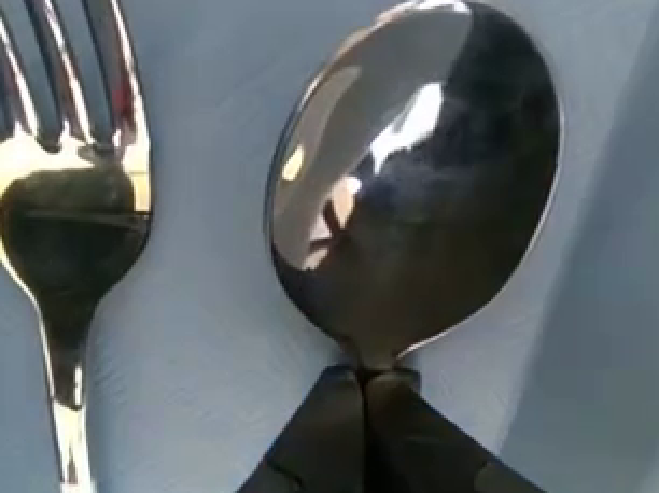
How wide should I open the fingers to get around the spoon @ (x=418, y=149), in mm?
Around 50 mm, I'd say.
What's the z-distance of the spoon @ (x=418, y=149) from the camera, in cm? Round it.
That's 10 cm.
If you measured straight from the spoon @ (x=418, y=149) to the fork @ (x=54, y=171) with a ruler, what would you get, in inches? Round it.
Straight line: 2 in.
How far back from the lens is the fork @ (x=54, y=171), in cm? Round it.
The depth is 10 cm.
